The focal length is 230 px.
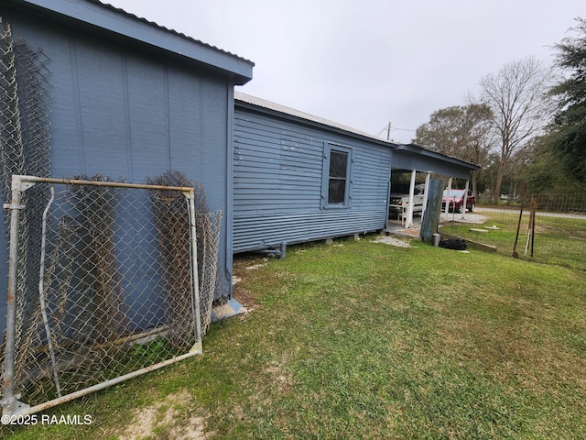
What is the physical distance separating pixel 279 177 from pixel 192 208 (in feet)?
10.1

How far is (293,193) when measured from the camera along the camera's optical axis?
16.3 feet

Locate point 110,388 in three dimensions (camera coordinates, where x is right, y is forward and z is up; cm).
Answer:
(-119, 151, -109)

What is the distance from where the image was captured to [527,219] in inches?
458

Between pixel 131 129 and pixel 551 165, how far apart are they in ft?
54.6

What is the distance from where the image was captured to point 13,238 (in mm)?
1144

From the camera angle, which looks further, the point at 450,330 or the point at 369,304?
the point at 369,304

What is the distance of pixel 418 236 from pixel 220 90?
21.9 feet

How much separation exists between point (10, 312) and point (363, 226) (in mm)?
6541

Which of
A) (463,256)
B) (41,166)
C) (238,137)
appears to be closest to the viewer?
(41,166)

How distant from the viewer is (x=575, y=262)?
486cm

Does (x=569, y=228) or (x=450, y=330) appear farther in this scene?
(x=569, y=228)

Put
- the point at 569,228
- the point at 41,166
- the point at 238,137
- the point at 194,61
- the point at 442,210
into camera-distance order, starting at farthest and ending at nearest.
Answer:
the point at 442,210, the point at 569,228, the point at 238,137, the point at 194,61, the point at 41,166

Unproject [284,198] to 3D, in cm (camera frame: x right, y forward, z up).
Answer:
(-18, 481, 45)

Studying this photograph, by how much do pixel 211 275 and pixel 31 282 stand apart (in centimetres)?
123

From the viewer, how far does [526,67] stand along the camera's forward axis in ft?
63.5

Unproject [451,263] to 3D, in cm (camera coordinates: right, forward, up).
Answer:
(313, 457, -86)

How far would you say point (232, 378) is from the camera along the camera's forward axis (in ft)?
5.35

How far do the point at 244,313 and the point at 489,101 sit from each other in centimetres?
2944

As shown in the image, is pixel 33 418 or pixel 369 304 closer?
pixel 33 418

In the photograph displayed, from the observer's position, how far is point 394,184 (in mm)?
10602

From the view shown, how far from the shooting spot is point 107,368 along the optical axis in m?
1.66

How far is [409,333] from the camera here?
2246 millimetres
